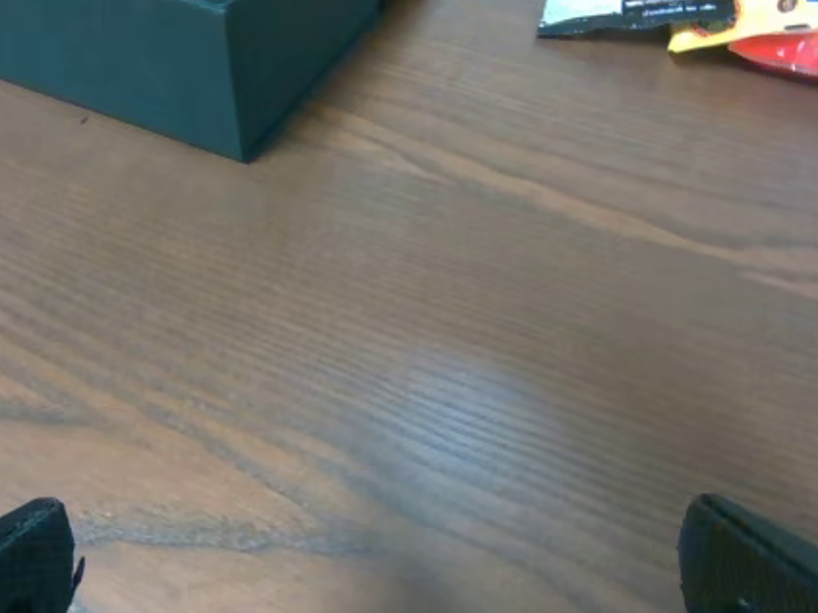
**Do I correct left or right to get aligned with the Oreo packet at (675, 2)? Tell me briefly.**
Should be right.

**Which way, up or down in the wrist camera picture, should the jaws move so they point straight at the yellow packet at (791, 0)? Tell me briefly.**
Go up.

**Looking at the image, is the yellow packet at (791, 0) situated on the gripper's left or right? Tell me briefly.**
I'd say right.

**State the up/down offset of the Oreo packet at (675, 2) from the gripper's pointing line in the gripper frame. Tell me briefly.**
I'd say 9 cm up.

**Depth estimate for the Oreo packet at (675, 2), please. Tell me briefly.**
It's about 38 cm away.

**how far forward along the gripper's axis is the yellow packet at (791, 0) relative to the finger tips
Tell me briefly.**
34 cm along the approach axis.

